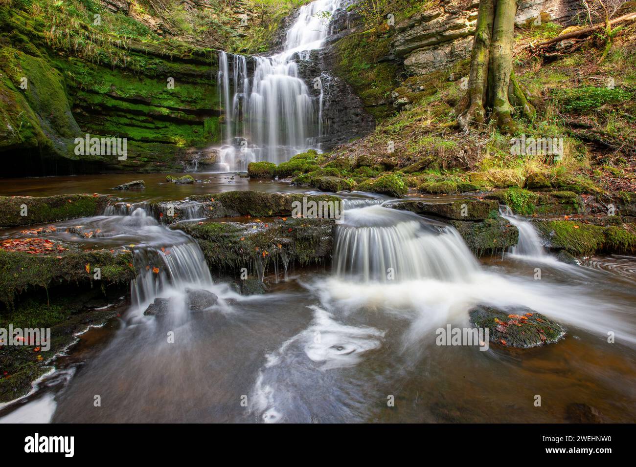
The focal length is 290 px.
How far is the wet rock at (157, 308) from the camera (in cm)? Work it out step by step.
Edge pixels: (144, 310), (167, 310)
True span ≈ 30.5 cm
Span in the image = 167 − 144 = 23 px
Distance = focal length × true span / span in the image = 290 × 30.5 / 23 = 384.6 cm
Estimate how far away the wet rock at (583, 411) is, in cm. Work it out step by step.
Edge pixels: (565, 413), (600, 415)
True span ≈ 27.6 cm
Span in the image = √((600 − 565)² + (415 − 413)²) = 35 px
Distance = focal length × true span / span in the image = 290 × 27.6 / 35 = 228.7 cm
